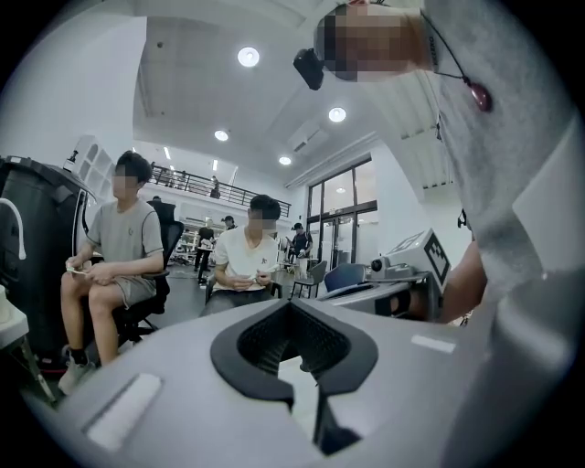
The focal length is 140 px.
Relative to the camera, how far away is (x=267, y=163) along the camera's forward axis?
6576 millimetres

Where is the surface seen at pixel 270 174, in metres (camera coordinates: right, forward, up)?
(-1.014, 7.120, 3.111)

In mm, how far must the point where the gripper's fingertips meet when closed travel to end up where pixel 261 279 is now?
854

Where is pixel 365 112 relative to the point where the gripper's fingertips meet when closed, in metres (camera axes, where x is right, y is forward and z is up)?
(0.819, 0.989, 1.338)

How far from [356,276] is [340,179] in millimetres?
5214

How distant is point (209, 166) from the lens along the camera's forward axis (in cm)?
575.8

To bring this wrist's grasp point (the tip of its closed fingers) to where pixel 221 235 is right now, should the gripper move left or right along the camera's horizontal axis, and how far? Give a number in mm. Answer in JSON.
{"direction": "left", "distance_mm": 453}

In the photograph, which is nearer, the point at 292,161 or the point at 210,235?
the point at 210,235

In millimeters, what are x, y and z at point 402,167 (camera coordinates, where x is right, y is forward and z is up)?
(1870, 1761, 1046)

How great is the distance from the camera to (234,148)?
18.396ft

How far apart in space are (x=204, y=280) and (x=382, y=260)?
362.5 centimetres

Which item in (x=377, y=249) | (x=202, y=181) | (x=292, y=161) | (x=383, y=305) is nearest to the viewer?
(x=383, y=305)

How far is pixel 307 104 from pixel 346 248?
16.708 feet

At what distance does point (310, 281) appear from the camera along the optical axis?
7.513 ft

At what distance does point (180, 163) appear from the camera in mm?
5104

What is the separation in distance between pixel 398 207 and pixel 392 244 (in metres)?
1.022

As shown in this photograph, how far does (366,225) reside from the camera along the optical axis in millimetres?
4149

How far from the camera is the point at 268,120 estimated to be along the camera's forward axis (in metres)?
4.315

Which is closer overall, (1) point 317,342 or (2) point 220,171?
(1) point 317,342

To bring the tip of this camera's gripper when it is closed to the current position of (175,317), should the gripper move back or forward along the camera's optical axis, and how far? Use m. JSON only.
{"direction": "forward", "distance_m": 1.053}

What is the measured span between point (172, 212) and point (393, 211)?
4.421 meters

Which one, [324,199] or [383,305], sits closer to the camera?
[383,305]

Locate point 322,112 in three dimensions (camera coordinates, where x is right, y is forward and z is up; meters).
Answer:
(1.128, 3.729, 4.004)

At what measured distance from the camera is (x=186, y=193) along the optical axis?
470.8 centimetres

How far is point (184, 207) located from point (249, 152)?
12.713 feet

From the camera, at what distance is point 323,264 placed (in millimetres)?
2296

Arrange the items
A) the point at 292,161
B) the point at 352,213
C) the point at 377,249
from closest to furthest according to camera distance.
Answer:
the point at 377,249 → the point at 352,213 → the point at 292,161
